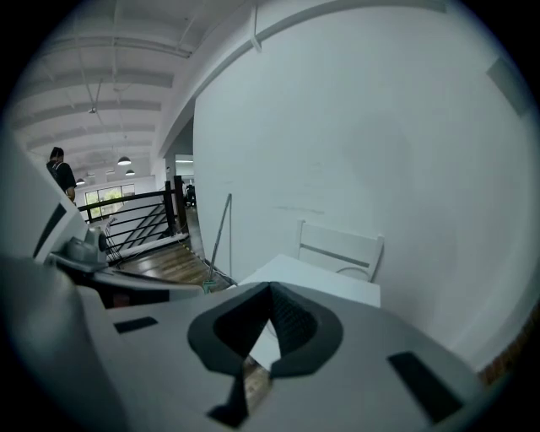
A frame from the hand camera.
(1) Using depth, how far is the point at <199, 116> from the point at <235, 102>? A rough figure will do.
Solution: About 687 mm
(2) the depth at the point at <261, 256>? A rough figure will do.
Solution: About 821 mm
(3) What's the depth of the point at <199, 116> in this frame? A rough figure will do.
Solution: About 1041 mm
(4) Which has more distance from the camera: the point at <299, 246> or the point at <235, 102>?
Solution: The point at <235, 102>
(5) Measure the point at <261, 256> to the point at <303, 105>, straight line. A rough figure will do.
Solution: About 870 mm
